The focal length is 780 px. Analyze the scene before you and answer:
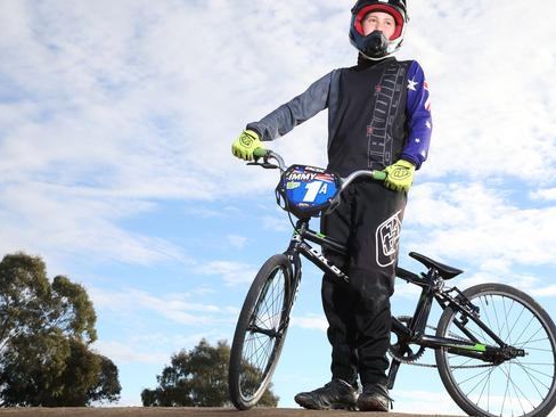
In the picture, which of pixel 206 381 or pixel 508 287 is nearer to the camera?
pixel 508 287

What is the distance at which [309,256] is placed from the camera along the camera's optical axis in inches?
221

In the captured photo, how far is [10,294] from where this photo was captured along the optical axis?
39405 millimetres

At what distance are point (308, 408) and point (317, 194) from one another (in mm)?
1586

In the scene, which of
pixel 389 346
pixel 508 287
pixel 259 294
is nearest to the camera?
pixel 259 294

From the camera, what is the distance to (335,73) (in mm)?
6506

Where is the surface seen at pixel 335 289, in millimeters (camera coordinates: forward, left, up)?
(5881, -436, -616)

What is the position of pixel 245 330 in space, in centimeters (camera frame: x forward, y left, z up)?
(494, 21, -78)

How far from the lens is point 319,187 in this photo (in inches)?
212

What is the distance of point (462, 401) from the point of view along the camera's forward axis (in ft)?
23.0

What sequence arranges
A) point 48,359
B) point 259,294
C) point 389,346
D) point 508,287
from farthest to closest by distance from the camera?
point 48,359, point 508,287, point 389,346, point 259,294

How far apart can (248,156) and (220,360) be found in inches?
1618

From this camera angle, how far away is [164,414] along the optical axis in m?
5.59

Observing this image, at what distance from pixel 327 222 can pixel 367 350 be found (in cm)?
101

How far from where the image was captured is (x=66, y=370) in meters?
41.2

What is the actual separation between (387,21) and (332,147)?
1129mm

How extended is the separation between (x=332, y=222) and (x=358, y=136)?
0.72 meters

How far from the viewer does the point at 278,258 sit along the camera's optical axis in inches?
208

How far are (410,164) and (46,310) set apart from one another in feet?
120

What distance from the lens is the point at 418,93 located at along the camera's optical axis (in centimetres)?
619

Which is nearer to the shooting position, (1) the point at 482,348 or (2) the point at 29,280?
(1) the point at 482,348

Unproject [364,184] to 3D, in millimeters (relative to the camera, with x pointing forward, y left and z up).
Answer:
(5868, -650, 185)

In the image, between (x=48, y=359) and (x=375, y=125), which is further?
(x=48, y=359)
